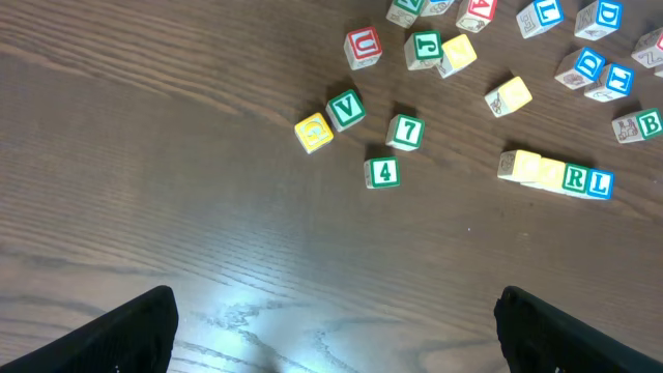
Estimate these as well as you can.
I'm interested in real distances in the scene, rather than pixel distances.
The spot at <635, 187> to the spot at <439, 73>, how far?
28.4 centimeters
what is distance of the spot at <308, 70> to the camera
37.1 centimeters
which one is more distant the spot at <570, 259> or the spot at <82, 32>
the spot at <570, 259>
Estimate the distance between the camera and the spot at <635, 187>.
41.1 centimeters
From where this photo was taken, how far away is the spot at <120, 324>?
7.3 centimeters
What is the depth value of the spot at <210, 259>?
35.9 centimeters
